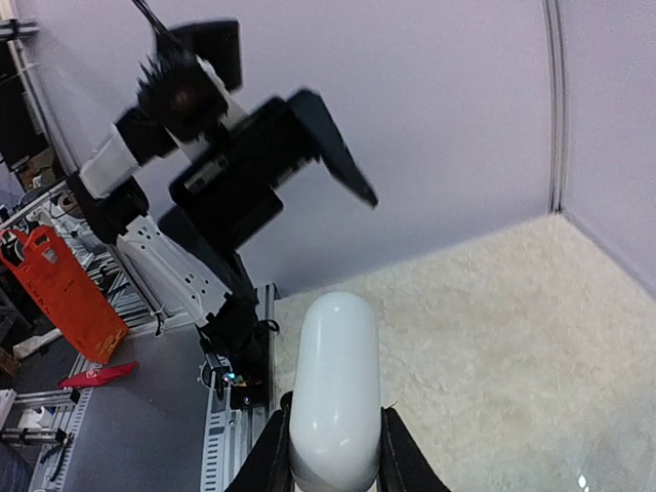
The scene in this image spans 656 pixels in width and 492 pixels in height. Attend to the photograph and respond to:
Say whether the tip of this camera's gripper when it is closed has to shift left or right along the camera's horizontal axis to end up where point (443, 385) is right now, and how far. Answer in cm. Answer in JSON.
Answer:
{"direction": "right", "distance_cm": 16.9}

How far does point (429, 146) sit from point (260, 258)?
1.407 feet

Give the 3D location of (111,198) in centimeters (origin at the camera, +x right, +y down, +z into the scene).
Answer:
(-31.6, -6.7, 43.6)

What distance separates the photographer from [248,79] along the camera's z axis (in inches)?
21.65

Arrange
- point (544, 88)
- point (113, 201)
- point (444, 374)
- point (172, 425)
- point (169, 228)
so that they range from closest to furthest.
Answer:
point (169, 228)
point (113, 201)
point (444, 374)
point (172, 425)
point (544, 88)

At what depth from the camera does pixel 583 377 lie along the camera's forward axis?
40.0cm

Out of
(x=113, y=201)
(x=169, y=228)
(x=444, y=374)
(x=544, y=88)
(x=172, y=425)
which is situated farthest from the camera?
(x=544, y=88)

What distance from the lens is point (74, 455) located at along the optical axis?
48.6 centimetres

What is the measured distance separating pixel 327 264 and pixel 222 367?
339mm

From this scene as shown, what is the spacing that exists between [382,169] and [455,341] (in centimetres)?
35.3

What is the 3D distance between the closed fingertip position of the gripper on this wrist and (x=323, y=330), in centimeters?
2.9

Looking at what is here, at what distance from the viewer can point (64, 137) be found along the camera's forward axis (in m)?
0.535

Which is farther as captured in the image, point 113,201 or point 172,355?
point 172,355

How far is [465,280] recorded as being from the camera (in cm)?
64.2

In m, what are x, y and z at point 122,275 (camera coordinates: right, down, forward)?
(-0.704, 0.104, 1.046)

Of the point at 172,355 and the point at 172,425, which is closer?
the point at 172,425

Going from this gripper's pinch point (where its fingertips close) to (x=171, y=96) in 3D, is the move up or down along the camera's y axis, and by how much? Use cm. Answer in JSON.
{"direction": "up", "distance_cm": 12.8}

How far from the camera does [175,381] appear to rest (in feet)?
2.005

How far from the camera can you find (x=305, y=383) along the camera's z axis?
8.4 centimetres

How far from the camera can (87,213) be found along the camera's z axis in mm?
422

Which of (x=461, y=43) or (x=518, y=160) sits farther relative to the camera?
(x=518, y=160)

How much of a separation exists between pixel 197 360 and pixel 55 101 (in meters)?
0.600

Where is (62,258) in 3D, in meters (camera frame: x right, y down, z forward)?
(-0.583, 0.031, 0.608)

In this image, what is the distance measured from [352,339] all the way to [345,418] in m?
0.023

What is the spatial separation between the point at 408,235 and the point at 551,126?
42.8cm

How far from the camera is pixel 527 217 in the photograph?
780mm

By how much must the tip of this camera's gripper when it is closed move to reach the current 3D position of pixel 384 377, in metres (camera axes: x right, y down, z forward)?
(0.086, 0.157, 0.427)
